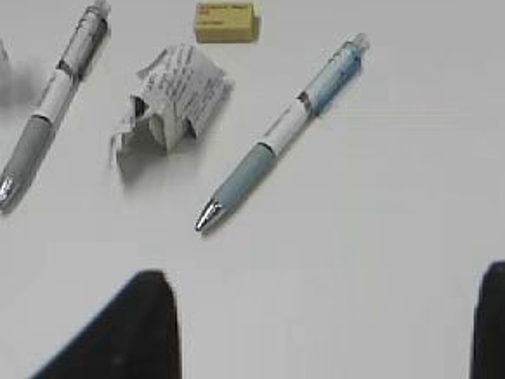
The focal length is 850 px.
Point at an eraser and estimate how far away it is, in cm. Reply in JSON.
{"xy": [222, 21], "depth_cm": 46.7}
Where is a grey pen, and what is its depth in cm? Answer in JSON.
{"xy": [42, 126], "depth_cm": 42.9}
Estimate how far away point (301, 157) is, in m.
0.42
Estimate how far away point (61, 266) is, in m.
0.39
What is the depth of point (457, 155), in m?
0.42
